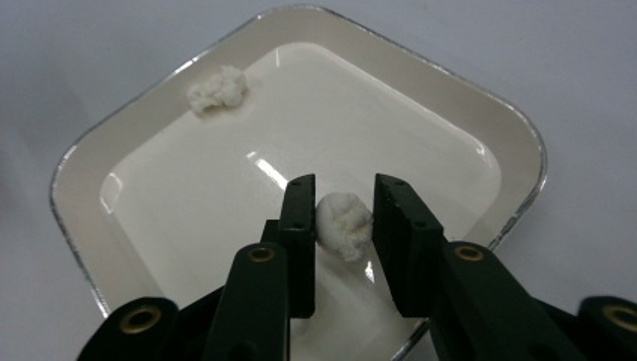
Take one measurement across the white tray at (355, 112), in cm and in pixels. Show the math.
Actual size ≈ 18.0 cm
Opposite edges: (51, 192), (507, 104)
Size in the image = √((507 - 51)² + (192 - 104)²) = 464 px
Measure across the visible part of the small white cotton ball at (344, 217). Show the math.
Actual size ≈ 1.8 cm
Opposite edges: (344, 194), (344, 257)
Size in the image = 257 - 194 = 63 px
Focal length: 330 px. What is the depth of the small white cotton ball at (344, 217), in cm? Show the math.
Depth = focal length × actual size / size in the image = 330 × 1.8 / 63 = 9.4 cm
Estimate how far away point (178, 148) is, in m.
0.15
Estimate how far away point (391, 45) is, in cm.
14.3
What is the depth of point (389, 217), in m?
0.09
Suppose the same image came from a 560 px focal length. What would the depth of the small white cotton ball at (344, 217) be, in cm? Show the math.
Depth = focal length × actual size / size in the image = 560 × 1.8 / 63 = 16.0 cm
